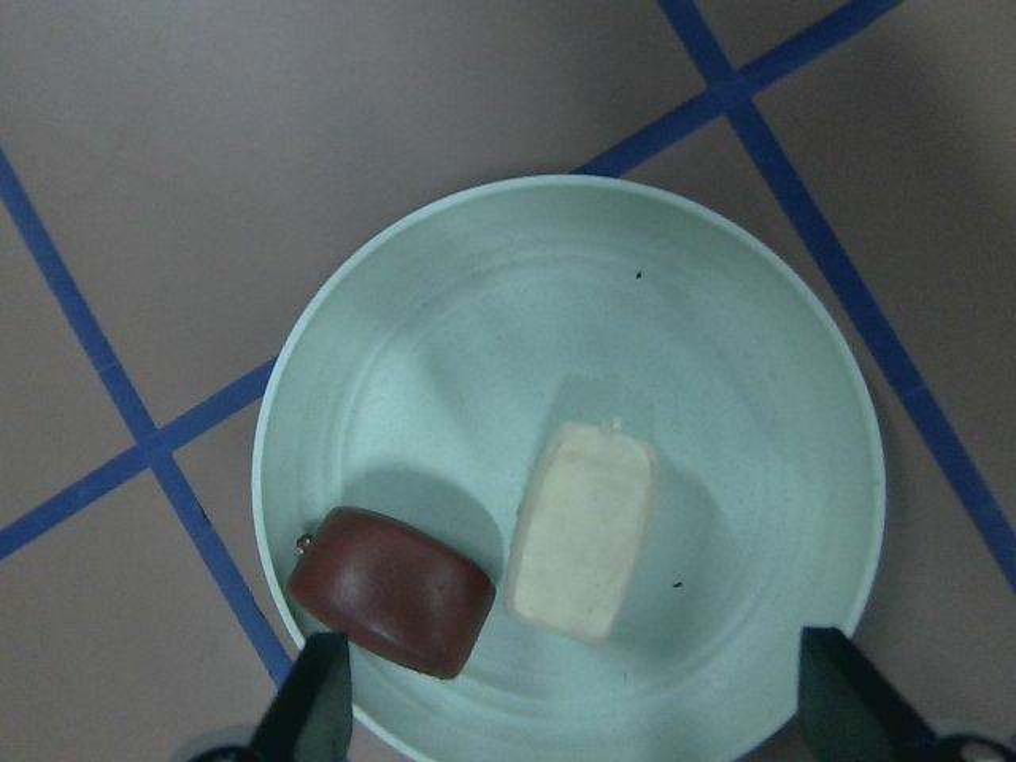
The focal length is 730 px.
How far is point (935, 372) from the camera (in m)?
0.242
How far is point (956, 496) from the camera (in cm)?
24.2
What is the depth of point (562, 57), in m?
0.250
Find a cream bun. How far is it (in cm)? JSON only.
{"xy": [581, 532], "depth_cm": 21.2}
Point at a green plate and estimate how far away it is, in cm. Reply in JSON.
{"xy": [761, 350], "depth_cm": 23.9}
